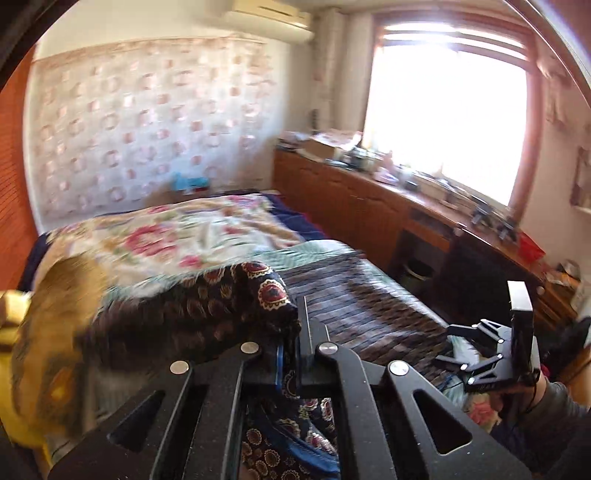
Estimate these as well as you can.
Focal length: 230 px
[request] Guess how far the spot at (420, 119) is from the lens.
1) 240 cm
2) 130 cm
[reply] 2)
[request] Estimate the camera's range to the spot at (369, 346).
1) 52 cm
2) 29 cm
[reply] 2)
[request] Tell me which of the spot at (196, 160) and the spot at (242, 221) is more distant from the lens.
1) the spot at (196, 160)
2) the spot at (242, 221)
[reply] 1)
